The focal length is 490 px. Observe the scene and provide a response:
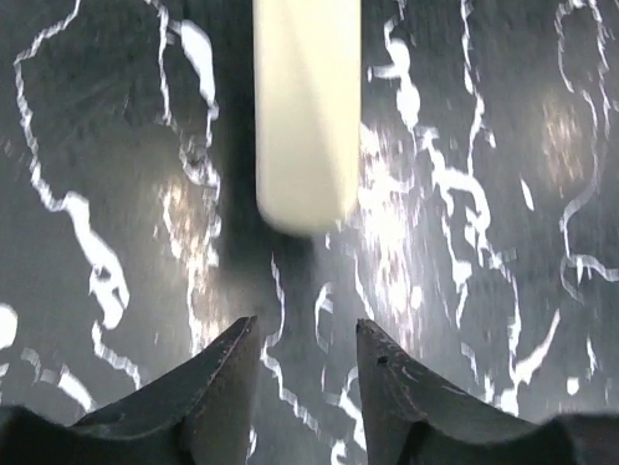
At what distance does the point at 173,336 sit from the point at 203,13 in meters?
0.120

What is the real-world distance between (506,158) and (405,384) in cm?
12.7

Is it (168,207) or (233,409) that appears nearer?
(233,409)

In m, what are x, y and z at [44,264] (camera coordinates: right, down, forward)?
(-0.100, 0.012, 0.182)

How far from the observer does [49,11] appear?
6.36 inches

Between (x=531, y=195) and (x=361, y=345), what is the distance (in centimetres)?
10.3

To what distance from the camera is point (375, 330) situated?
128mm

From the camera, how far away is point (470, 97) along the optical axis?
0.591ft

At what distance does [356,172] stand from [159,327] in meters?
0.108

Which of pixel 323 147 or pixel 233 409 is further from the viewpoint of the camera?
pixel 323 147

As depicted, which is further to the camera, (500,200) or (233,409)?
(500,200)

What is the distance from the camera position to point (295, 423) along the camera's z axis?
0.685 feet

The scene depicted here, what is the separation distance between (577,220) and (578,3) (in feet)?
0.264

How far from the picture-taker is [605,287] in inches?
8.08

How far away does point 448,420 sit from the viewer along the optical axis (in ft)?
0.229

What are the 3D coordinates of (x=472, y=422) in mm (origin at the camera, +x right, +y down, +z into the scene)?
(24, 28, 69)

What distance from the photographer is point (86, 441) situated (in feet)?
0.136

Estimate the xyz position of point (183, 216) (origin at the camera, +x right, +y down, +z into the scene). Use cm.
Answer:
(-4.7, -0.6, 18.2)

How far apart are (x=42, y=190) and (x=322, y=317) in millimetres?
115

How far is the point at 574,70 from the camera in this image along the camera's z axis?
0.181 metres

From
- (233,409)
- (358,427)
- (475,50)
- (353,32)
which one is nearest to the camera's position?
(233,409)

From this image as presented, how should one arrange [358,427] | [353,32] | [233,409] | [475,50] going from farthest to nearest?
[358,427] > [475,50] > [353,32] > [233,409]

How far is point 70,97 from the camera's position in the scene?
0.553ft
